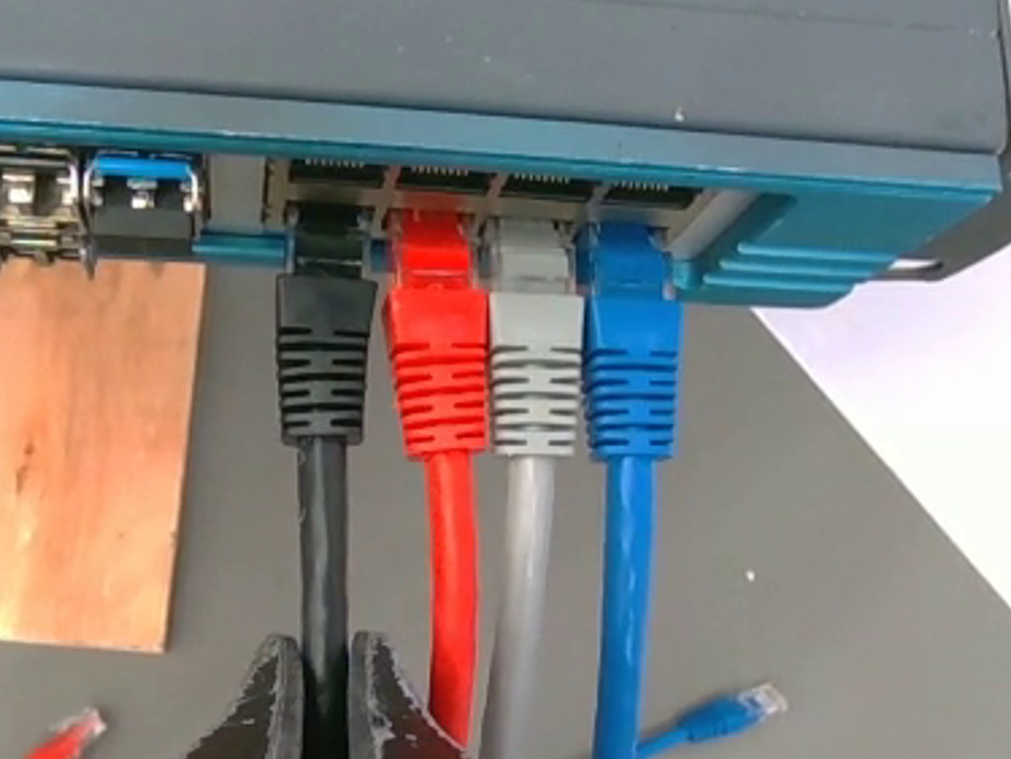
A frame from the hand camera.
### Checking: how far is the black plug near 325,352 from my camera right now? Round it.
~14 centimeters

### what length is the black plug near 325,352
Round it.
~2 centimeters

